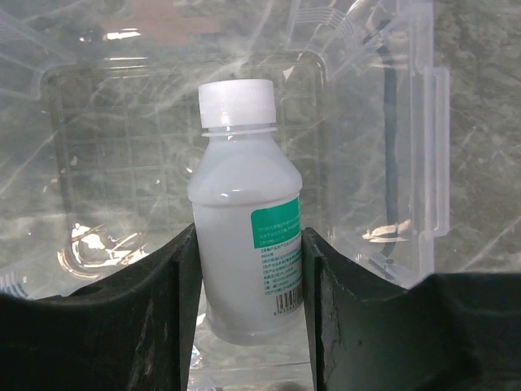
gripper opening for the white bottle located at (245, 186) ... 40mm
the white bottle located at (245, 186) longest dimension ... 99mm
